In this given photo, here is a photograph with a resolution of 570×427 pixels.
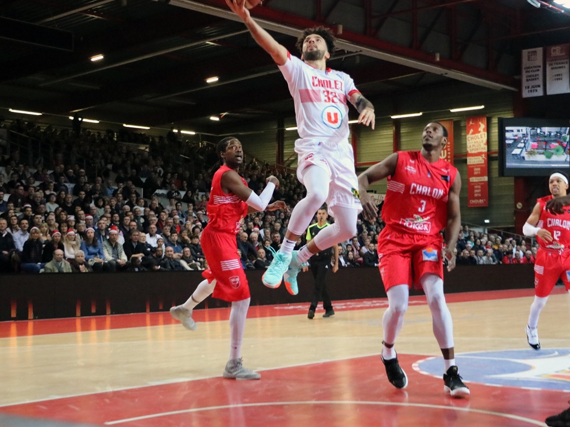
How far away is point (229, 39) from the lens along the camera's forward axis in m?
25.5

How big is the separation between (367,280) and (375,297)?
68cm

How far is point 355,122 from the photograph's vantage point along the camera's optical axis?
114 ft

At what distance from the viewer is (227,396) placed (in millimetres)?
5752

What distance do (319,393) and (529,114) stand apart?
27811mm

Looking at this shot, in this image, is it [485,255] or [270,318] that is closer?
[270,318]

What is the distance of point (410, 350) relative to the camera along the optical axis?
8.56 m

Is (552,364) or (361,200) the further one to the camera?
(552,364)

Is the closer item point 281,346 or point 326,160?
point 326,160

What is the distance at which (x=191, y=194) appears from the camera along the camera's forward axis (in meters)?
23.9

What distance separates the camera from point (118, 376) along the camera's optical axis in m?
6.92

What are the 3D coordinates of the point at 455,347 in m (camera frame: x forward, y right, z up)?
(8.76, 2.10, -1.67)

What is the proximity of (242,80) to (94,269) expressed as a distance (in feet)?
55.5

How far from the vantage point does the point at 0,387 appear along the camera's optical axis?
6362 mm

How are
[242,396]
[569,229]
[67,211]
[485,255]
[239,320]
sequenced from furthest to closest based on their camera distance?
[485,255] > [67,211] > [569,229] > [239,320] > [242,396]

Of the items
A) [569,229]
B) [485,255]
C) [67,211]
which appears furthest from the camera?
[485,255]

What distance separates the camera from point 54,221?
51.4ft

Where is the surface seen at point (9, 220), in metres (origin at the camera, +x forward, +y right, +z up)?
(15.15, -5.70, -0.14)

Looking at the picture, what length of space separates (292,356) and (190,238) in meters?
9.92

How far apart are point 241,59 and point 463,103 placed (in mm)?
12338

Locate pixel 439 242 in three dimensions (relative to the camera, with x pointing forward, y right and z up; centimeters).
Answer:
(615, 134, -25)

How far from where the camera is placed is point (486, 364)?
7.27 m

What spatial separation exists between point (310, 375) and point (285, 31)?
46.9 feet
